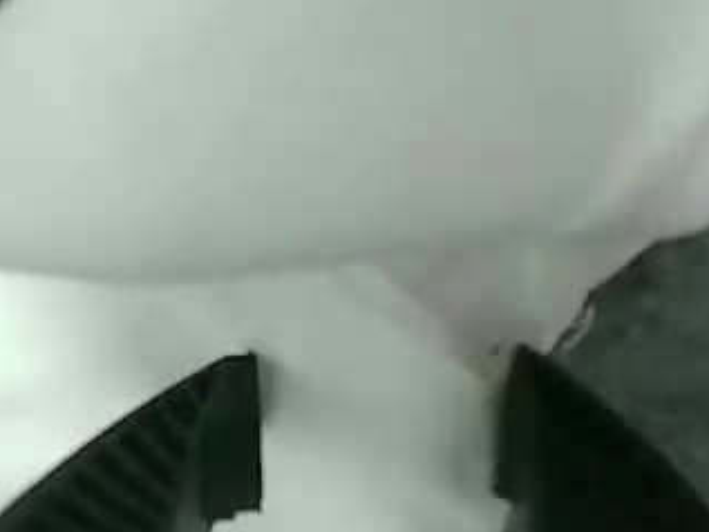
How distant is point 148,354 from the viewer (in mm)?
147

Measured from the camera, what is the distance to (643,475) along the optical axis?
109 mm

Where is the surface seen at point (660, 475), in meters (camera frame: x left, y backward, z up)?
(-0.032, -0.109, -0.022)

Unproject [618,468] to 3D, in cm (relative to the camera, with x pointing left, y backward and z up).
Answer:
(-2.8, -11.0, -2.1)

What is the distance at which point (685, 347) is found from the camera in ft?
0.49

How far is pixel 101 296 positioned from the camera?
0.475ft

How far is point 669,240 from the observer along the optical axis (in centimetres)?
14.5

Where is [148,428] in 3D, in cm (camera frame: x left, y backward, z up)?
(2.4, -11.6, -1.8)

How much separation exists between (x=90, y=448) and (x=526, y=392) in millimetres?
52

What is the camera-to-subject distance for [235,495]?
0.401 ft

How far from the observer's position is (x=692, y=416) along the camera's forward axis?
15.3 centimetres

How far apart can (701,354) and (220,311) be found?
0.07 m

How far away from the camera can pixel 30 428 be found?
14.8 centimetres

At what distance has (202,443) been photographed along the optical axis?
117mm

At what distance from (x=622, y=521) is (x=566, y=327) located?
48mm
